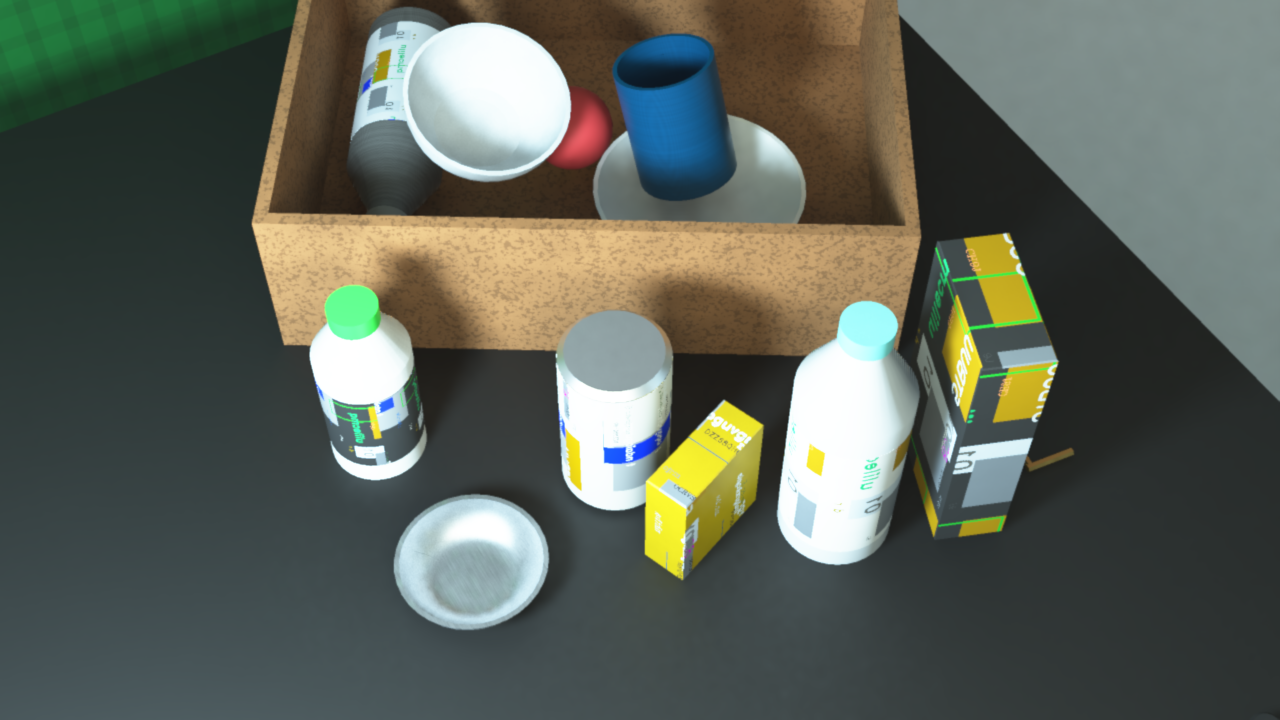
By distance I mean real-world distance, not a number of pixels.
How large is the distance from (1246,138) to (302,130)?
1.426m

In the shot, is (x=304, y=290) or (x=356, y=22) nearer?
(x=304, y=290)

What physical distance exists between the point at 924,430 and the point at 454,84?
39.4cm

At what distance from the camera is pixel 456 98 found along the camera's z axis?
1152mm

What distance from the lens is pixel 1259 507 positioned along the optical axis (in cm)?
104.8

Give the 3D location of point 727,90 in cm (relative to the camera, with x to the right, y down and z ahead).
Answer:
(6.4, -19.8, 125.8)

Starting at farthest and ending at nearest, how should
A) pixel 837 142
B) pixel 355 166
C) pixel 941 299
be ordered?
pixel 837 142 > pixel 355 166 > pixel 941 299

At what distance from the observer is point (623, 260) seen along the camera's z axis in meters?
1.043

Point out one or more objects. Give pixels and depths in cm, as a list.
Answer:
- bottle (368, 386): 98.1 cm
- box (702, 489): 95.7 cm

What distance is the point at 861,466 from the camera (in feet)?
3.074

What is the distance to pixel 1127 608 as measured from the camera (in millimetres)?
1006

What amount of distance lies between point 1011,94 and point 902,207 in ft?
3.999

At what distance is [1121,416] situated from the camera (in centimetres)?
108.8

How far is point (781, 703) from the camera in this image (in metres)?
0.968

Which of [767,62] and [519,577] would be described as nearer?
[519,577]

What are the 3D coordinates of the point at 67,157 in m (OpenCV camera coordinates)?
(-0.408, -0.144, 1.218)

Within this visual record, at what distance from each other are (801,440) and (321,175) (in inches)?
16.93

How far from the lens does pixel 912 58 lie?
50.53 inches
